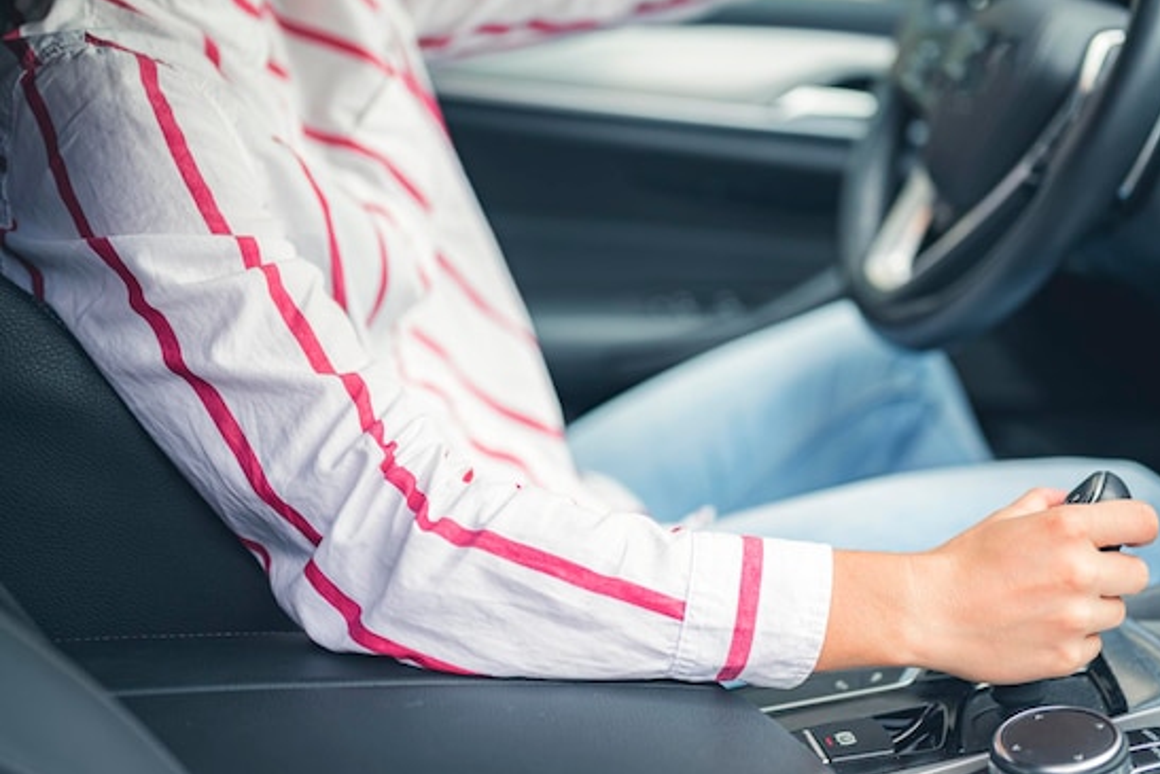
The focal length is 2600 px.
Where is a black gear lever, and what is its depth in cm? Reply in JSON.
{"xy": [1076, 497], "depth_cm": 129.7}
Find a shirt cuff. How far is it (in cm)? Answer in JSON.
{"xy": [753, 609], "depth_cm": 126.4}
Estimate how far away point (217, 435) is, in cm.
125.4
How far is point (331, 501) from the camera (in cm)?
125.4
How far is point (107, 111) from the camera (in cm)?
126.9
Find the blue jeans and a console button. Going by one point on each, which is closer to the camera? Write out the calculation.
Blue jeans: pixel (836, 444), depth ≈ 182.1 cm
Console button: pixel (853, 739), depth ≈ 131.8 cm
Compare the depths: 131.8 < 182.1
Closer: console button
